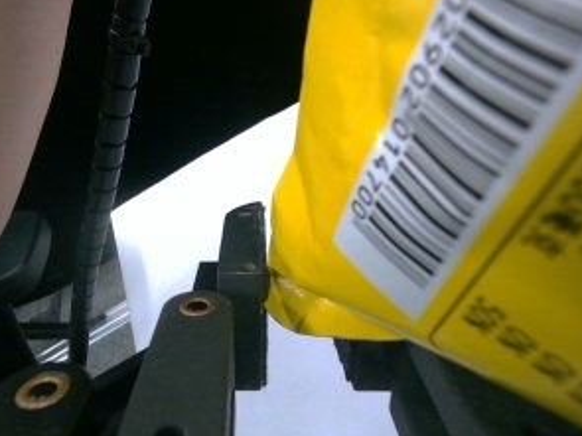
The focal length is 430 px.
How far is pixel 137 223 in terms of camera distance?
1.261ft

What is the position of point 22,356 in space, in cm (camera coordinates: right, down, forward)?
(-21.3, 11.0, 32.4)

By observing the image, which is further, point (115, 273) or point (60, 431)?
point (115, 273)

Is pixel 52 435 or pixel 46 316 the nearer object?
pixel 52 435

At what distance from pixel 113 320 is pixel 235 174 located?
106.1 cm

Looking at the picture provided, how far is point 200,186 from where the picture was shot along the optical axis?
0.390 m

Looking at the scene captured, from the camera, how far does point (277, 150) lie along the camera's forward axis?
1.258 ft

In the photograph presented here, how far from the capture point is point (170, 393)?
7.2cm

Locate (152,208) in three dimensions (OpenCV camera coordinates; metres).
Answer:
(-0.129, -0.009, 0.393)

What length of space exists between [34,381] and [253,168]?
0.313 m

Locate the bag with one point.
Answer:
[474, 180]

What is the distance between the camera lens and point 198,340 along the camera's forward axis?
85 mm

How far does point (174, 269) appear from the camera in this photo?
1.071 ft

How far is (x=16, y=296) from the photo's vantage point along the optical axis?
26.3cm

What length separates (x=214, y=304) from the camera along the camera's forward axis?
0.095 metres

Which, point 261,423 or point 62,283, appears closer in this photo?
point 261,423
